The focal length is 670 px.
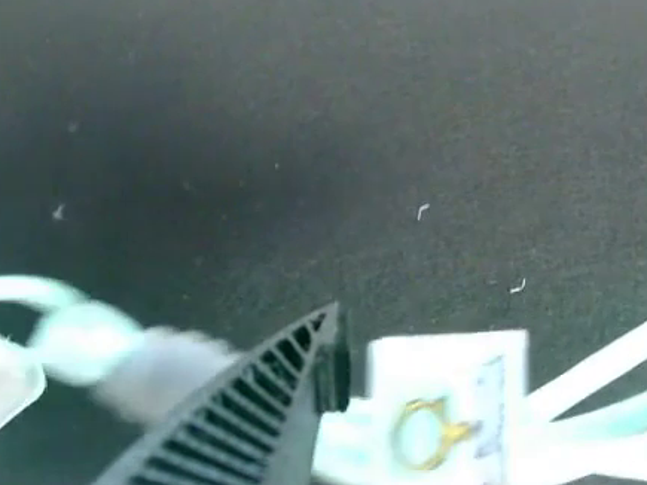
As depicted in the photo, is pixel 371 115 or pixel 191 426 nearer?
pixel 191 426

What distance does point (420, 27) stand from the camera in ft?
1.16

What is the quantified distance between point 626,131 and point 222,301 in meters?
0.21

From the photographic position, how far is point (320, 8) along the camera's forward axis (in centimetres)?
36.2

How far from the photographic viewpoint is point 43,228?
0.34 meters

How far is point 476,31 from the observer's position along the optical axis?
13.71 inches

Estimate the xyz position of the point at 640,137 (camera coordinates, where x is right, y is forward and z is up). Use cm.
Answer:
(15.8, 32.1, 5.2)

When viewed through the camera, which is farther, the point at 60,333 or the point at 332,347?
the point at 60,333

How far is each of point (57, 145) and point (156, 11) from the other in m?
0.09

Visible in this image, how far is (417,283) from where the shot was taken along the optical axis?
312 millimetres

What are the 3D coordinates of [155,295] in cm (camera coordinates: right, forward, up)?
(-7.8, 32.5, -2.4)

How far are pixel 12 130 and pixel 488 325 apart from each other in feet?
0.84

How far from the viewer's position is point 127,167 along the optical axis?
0.35 metres

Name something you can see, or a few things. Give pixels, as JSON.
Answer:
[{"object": "white tag", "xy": [442, 435]}]

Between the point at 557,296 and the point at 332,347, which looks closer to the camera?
the point at 332,347

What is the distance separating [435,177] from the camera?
0.33 meters

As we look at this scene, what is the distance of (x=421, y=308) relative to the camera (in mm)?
308

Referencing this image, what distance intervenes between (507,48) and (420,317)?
0.15 m
